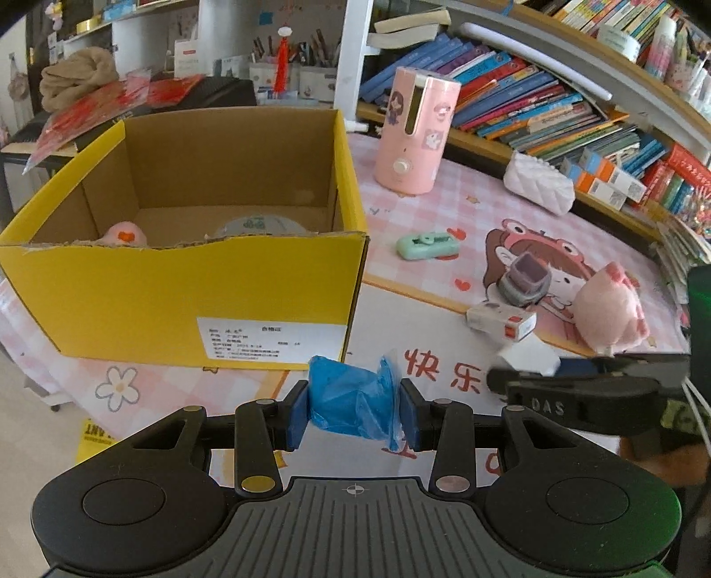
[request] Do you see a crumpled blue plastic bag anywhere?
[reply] yes
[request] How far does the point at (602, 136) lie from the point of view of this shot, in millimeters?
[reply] Around 454 mm.
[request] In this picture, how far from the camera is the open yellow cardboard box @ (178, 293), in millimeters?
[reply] It's 157 mm away.
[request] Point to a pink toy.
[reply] (122, 233)
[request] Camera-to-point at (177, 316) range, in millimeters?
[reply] Its depth is about 171 mm.
